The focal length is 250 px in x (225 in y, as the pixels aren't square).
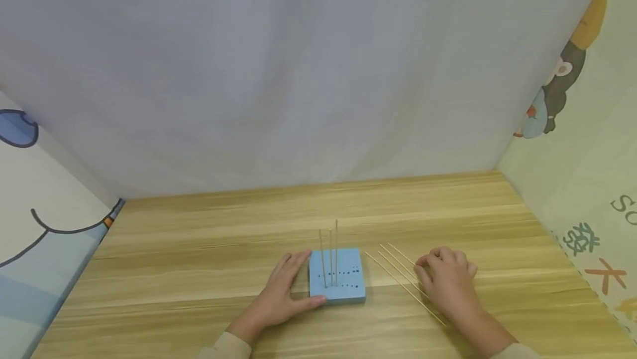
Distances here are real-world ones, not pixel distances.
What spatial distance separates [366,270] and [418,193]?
25.0 cm

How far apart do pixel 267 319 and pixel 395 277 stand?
0.253m

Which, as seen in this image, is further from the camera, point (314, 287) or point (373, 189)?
point (373, 189)

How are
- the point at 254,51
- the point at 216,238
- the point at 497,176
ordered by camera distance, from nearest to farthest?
the point at 254,51 < the point at 216,238 < the point at 497,176

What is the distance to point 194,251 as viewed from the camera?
566mm

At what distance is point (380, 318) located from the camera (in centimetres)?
45.2

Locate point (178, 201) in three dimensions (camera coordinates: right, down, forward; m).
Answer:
(-0.387, 0.061, 0.678)

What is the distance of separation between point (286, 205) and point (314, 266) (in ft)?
0.688

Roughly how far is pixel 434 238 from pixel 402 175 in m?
0.201

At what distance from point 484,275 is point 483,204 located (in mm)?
194

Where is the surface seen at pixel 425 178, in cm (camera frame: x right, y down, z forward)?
(26.8, -0.5, 66.0)

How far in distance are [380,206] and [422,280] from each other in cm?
19.6

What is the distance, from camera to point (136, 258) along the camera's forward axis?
55.8 cm

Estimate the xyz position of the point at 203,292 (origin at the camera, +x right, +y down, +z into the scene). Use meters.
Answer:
(-0.229, 0.238, 0.487)

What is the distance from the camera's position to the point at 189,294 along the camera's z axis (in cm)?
48.5

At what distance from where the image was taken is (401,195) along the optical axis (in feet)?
2.059

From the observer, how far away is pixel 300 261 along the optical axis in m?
0.484

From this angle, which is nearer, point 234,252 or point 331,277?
point 331,277

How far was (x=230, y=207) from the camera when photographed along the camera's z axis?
0.651 meters

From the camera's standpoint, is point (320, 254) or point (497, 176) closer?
point (320, 254)

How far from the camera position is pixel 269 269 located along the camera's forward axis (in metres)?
0.517

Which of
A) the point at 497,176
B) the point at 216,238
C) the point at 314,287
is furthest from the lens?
the point at 497,176

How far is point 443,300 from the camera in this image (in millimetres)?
412
